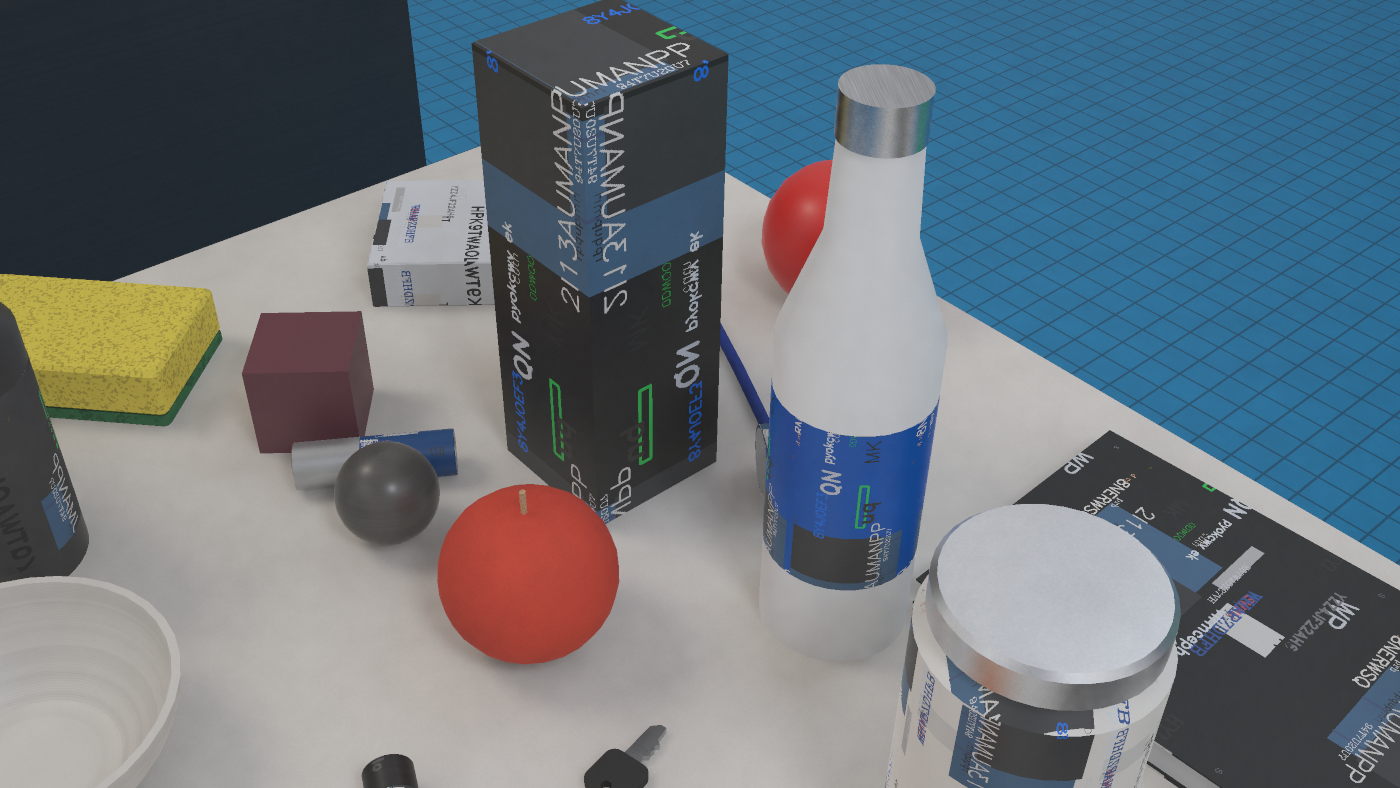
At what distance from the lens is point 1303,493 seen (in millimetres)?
1653

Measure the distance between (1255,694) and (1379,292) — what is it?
1.635 meters

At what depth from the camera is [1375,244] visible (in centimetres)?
207.6

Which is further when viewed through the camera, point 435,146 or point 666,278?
point 435,146

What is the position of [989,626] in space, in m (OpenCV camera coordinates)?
(0.080, 0.064, 0.396)

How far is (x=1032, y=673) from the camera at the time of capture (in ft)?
1.263

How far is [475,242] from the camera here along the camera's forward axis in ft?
2.453

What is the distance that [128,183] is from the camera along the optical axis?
3.367ft

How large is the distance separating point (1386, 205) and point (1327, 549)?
175.7 centimetres

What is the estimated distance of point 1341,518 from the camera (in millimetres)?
1621

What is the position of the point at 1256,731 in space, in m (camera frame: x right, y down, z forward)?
(0.202, 0.122, 0.522)

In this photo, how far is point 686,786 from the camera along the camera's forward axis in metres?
0.517

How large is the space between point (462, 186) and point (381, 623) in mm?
299

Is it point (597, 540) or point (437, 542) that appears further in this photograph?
point (437, 542)

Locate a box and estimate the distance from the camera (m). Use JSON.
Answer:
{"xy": [431, 245], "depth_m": 0.745}

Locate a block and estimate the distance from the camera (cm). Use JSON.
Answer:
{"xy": [308, 378], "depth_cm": 63.1}

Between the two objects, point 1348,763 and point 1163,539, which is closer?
point 1348,763

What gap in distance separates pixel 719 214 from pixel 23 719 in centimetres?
32.3

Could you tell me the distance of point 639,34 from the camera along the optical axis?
542 millimetres
